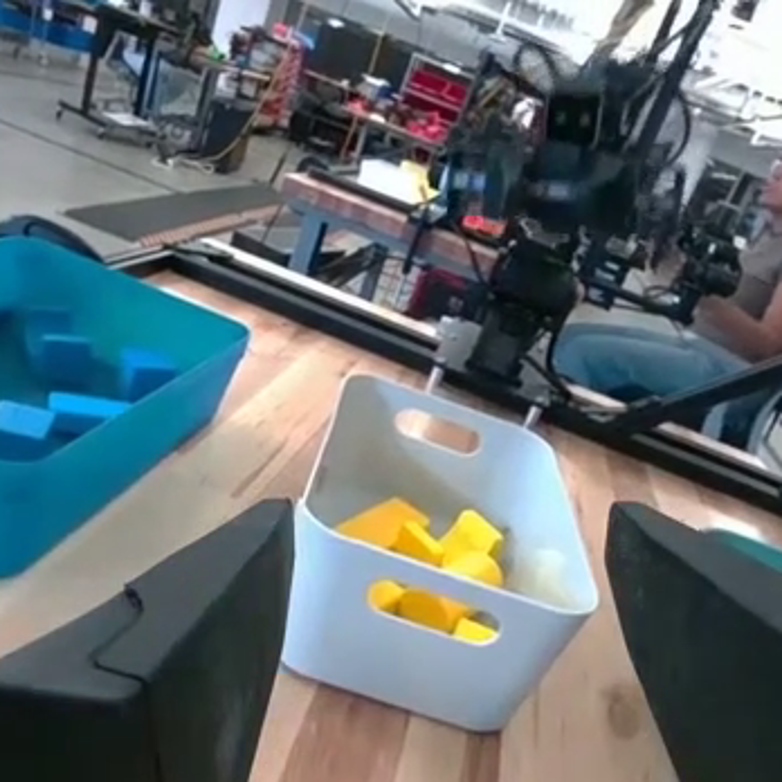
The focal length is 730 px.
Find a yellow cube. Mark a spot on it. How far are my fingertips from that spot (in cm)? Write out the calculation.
Where the fingertips would meet: pixel (465, 538), depth: about 11.0 cm
Yellow cube: pixel (470, 538), depth: about 44.2 cm
Forward = object depth - fingertip depth = 44.2 - 11.0 = 33.2 cm
Right of the fingertips: about 3.4 cm
Down from the fingertips: about 5.8 cm
Total distance = sqrt(forward^2 + right^2 + down^2) = sqrt(33.2^2 + 3.4^2 + 5.8^2) = 33.9 cm
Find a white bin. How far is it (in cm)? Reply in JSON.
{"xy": [455, 682], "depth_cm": 31.9}
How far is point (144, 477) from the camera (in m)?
0.424
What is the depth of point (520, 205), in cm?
61.1
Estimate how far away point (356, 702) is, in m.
0.325
